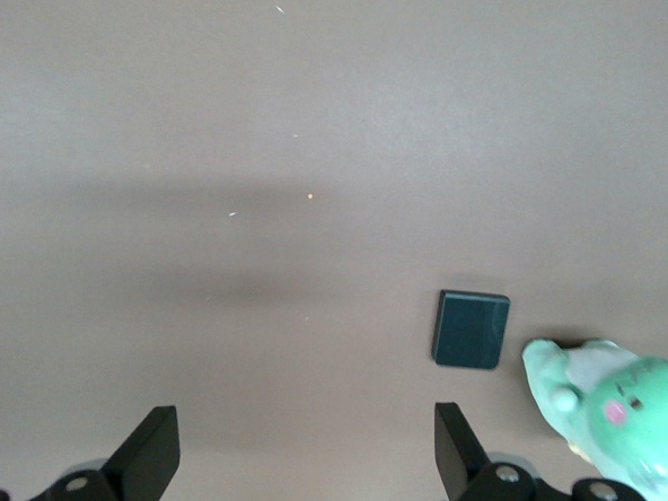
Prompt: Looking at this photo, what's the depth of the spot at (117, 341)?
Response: It's about 47.9 centimeters away.

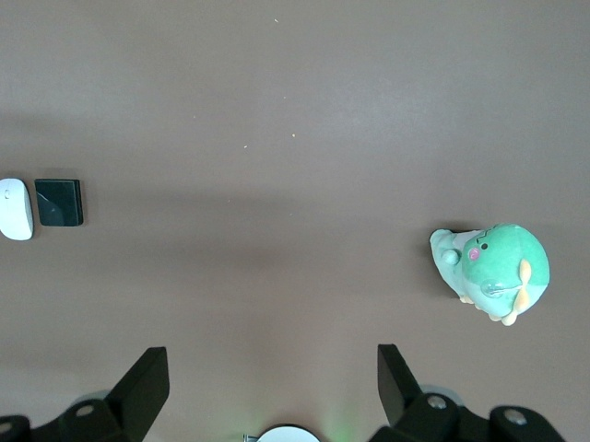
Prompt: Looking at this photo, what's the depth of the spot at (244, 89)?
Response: It's about 57.9 centimeters away.

